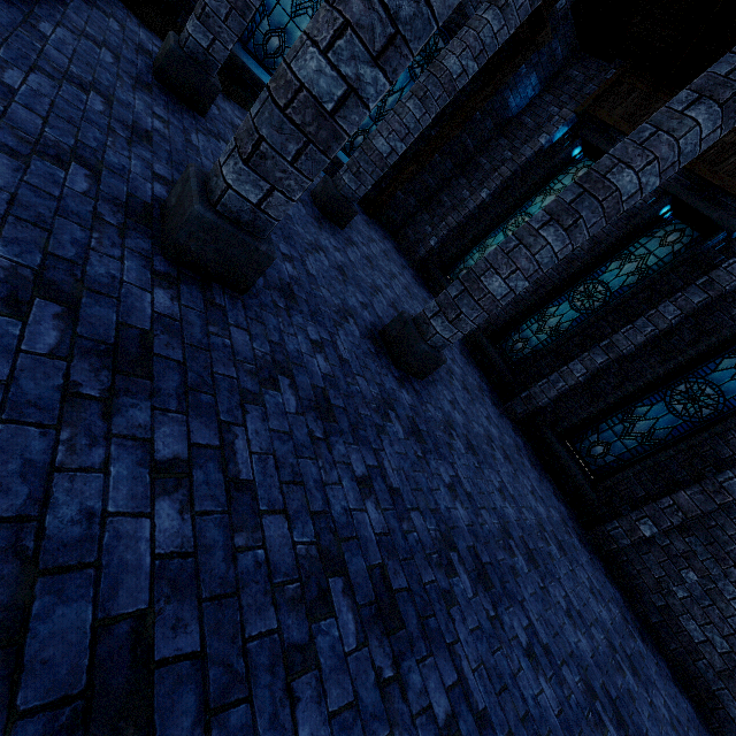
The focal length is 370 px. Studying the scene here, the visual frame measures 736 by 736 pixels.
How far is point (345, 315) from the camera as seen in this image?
483 centimetres

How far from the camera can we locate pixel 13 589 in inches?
46.3

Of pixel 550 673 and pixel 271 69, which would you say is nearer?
pixel 550 673

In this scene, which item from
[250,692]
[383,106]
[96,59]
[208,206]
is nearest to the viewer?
[250,692]

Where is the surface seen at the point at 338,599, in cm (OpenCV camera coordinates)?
(-16, 130, 206)

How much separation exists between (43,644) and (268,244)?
2.68 m

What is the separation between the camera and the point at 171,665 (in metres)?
1.35

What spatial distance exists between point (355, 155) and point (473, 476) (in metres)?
6.10

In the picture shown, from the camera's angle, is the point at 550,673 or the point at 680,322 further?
the point at 680,322

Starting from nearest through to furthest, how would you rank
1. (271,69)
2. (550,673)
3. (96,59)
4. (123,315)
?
(123,315) < (550,673) < (96,59) < (271,69)

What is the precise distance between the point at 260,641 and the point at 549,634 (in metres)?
3.33

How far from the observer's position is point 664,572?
6336 millimetres

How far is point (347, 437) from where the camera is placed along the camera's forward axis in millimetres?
3121

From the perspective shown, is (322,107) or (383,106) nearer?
(322,107)

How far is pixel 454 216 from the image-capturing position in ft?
37.1

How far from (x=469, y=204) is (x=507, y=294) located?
7.66 meters

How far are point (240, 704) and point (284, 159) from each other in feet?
9.82

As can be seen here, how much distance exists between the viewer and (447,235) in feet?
37.6

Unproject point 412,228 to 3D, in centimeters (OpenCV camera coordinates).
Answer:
(149, -471, 1241)

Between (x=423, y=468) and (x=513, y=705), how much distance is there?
1.86m

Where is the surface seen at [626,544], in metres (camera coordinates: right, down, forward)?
(4.71, 3.22, 6.71)

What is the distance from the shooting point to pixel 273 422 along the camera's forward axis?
2.55 m

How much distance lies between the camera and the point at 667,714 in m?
4.62
